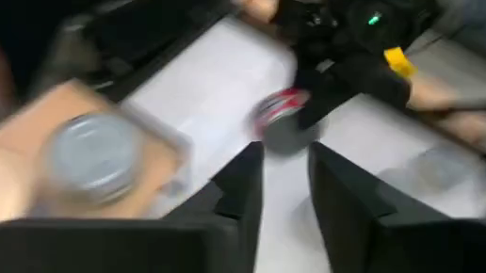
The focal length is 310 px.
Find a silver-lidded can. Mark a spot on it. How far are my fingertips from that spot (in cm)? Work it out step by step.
Where the fingertips would meet: at (283, 160), depth ≈ 11.0 cm
Silver-lidded can: at (96, 145), depth ≈ 31.0 cm
Ahead = object depth − fingertip depth = 31.0 − 11.0 = 20.0 cm
Right of the fingertips ≈ -17.2 cm
Down from the fingertips ≈ 2.0 cm
Distance = √(ahead² + right² + down²) = √(20.0² + (-17.2)² + 2.0²) = 26.5 cm
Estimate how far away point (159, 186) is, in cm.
36.4
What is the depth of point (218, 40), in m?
0.750
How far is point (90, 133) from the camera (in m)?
0.315
